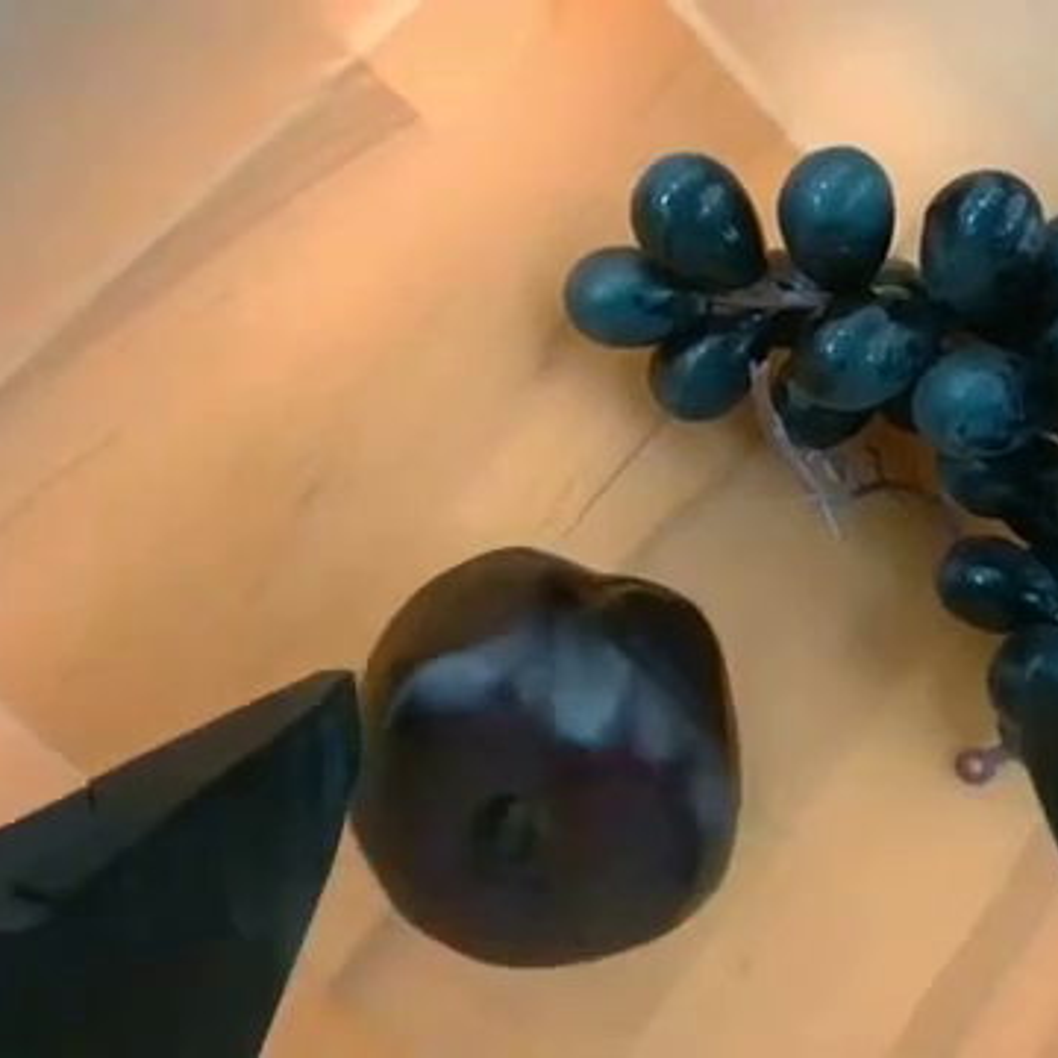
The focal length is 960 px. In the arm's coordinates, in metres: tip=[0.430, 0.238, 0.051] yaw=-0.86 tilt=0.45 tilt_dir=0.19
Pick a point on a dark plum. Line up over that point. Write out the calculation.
Dark plum: at (545, 759)
Going straight down, the gripper lands at: (662, 689)
Gap right in the image ≈ -0.015 m
Gap up in the image ≈ -0.008 m
Image right, in the arm's axes = (cos(yaw), sin(yaw)) = (cos(-0.86), sin(-0.86)) = (0.652, -0.758)
Image up, in the arm's axes = (-sin(yaw), cos(yaw)) = (0.758, 0.652)
Move = gap right × image right + gap up × image up = -0.015 × (0.652, -0.758) + (-0.008) × (0.758, 0.652) = (-0.016, 0.006) m
Goal = tip + move = (0.430, 0.238) + (-0.016, 0.006) = (0.414, 0.244) m
Length of the move = √((-0.016)² + 0.006²) = 0.017 m
Already lined up (within 0.02 m)? 0.017 < 0.02, so yes
